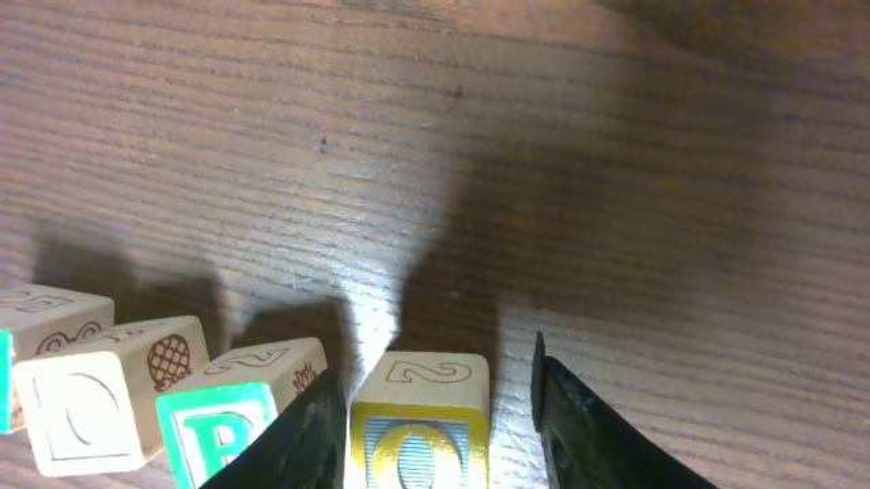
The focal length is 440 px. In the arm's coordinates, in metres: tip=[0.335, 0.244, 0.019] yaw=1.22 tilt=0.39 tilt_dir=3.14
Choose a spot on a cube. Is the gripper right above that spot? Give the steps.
Cube: at (422, 402)
Going straight down, the gripper lands at: (429, 404)
Error right in the image ≈ -0.001 m
Error up in the image ≈ 0.002 m
Image right, in the arm's axes = (cos(yaw), sin(yaw)) = (cos(1.22), sin(1.22)) = (0.344, 0.939)
Image up, in the arm's axes = (-sin(yaw), cos(yaw)) = (-0.939, 0.344)
Move = error right · image right + error up · image up = -0.001 · (0.344, 0.939) + 0.002 · (-0.939, 0.344) = (-0.002, 0.000) m
Target = tip + move = (0.335, 0.244) + (-0.002, 0.000) = (0.333, 0.244) m
Length of the move = √((-0.002)² + 0.000²) = 0.002 m
Lined up (within 0.02 m)? 0.002 < 0.02, so yes
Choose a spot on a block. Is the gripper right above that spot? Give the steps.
Block: at (52, 317)
Going straight down, the gripper lands at: (429, 404)
Error right in the image ≈ -0.102 m
Error up in the image ≈ 0.014 m
Image right, in the arm's axes = (cos(yaw), sin(yaw)) = (cos(1.22), sin(1.22)) = (0.344, 0.939)
Image up, in the arm's axes = (-sin(yaw), cos(yaw)) = (-0.939, 0.344)
Move = error right · image right + error up · image up = -0.102 · (0.344, 0.939) + 0.014 · (-0.939, 0.344) = (-0.048, -0.091) m
Target = tip + move = (0.335, 0.244) + (-0.048, -0.091) = (0.287, 0.153) m
Length of the move = √((-0.048)² + (-0.091)²) = 0.103 m
Lined up (within 0.02 m)? 0.103 ≥ 0.02, so no
